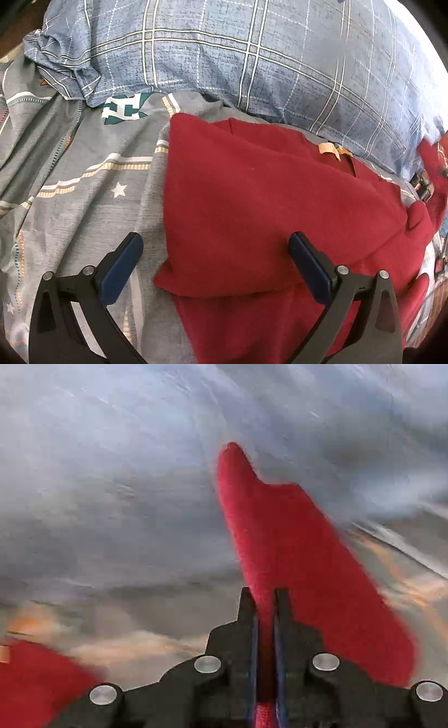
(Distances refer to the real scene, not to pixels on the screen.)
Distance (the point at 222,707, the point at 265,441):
21 cm
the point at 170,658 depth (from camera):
26 cm
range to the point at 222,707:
7 cm
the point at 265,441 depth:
24 cm
